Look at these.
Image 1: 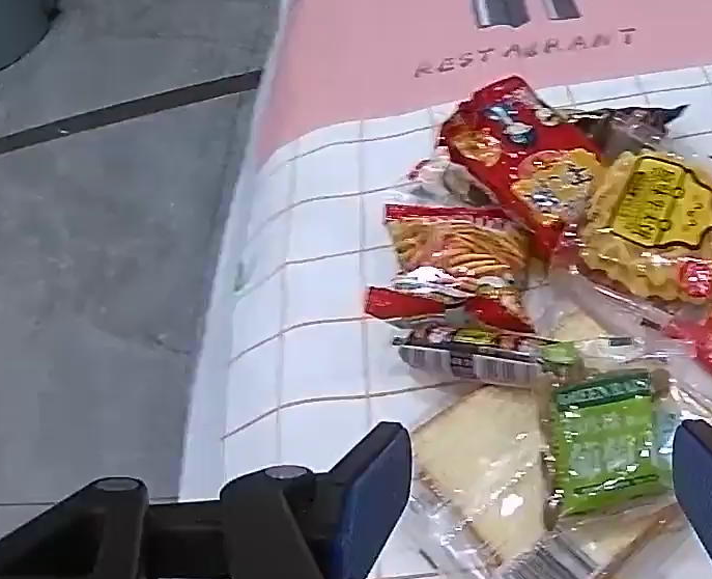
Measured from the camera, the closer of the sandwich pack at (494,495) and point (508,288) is the sandwich pack at (494,495).
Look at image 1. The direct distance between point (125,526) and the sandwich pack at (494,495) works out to 24.6 cm.
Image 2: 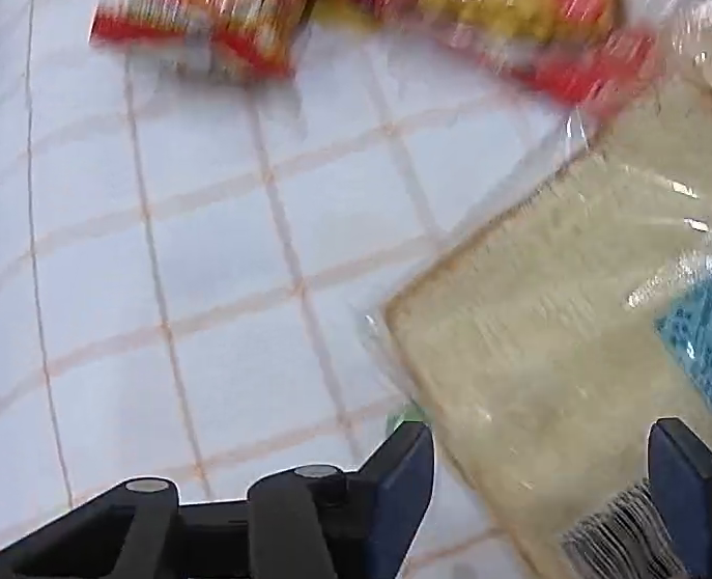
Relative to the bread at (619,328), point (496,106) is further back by 12.0 cm.
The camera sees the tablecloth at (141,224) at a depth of 27.7 cm.
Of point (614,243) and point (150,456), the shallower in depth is point (614,243).
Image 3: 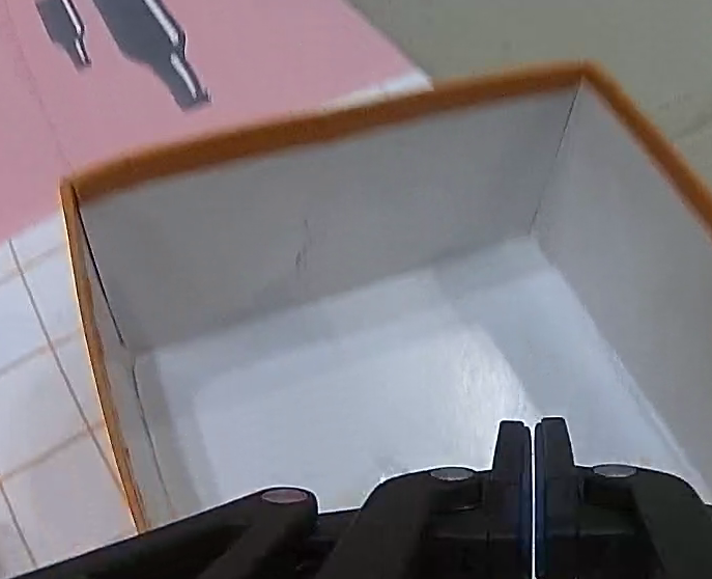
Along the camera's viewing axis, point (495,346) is 34.1 cm out.
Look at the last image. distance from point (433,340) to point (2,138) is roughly 27.4 cm
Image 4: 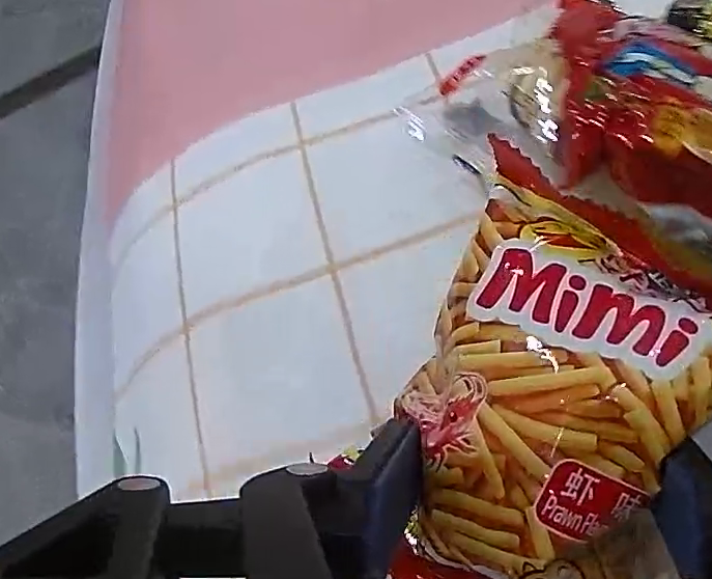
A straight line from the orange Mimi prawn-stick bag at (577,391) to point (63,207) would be 85.5 cm long.
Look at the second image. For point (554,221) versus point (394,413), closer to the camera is point (554,221).
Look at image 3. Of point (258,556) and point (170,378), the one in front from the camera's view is point (258,556).
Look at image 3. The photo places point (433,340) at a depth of 34.2 cm.
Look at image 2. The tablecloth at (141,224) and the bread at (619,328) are 18.2 cm apart.
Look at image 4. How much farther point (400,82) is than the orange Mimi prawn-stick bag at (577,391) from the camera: 12.0 cm.
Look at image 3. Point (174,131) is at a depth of 41.7 cm.
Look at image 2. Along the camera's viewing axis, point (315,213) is 27.1 cm out.
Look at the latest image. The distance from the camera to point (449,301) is 14.7 cm.
